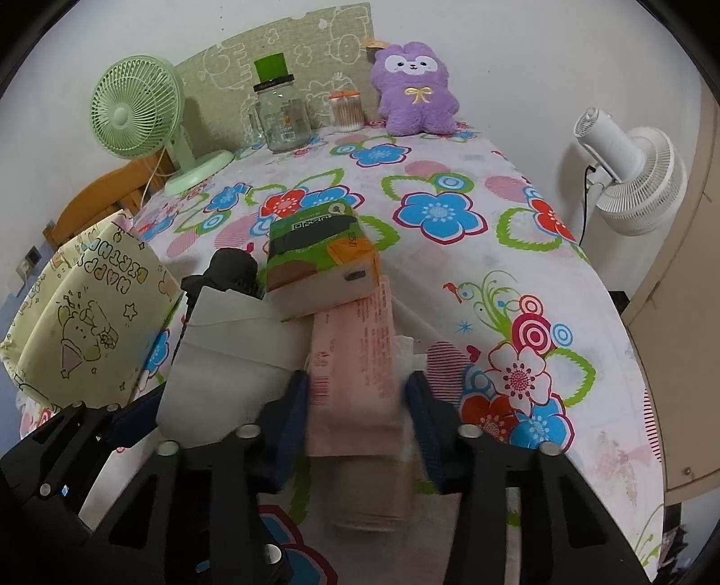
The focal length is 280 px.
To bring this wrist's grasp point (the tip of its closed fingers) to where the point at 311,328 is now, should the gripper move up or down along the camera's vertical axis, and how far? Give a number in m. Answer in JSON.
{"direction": "up", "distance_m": 0.026}

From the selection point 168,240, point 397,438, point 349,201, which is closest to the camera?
point 397,438

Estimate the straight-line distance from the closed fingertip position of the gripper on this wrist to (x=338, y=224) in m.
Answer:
0.084

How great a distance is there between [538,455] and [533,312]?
111 millimetres

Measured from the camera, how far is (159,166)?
0.510 meters

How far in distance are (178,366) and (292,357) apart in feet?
0.200

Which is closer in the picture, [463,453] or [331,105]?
[463,453]

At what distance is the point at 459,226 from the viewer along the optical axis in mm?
211

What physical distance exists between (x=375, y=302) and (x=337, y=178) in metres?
0.226

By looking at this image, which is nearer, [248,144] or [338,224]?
[338,224]

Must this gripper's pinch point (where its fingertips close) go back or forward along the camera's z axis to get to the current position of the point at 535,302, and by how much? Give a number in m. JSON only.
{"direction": "forward", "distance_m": 0.024}

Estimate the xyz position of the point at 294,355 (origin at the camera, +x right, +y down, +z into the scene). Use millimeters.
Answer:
(-32, 23, 135)

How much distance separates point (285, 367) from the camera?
0.132 m

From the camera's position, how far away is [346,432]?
10.4cm

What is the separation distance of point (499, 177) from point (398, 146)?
0.160 m

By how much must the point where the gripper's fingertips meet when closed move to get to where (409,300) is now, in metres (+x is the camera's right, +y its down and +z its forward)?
(0.031, -0.041, 0.041)

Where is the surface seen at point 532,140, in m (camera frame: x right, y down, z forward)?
(0.410, -0.394, 0.465)

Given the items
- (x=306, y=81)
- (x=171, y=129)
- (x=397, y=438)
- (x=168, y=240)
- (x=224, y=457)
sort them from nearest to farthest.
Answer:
1. (x=224, y=457)
2. (x=397, y=438)
3. (x=168, y=240)
4. (x=171, y=129)
5. (x=306, y=81)

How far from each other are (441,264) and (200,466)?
0.587 ft

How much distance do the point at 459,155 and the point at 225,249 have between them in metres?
0.305

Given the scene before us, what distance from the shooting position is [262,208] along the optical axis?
286mm

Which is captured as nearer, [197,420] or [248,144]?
[197,420]

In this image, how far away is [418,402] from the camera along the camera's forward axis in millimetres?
97

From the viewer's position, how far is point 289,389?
102mm

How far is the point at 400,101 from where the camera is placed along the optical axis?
34.8cm

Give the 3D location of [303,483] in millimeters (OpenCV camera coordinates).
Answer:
(-26, 83, 111)

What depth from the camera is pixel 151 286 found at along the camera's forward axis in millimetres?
180
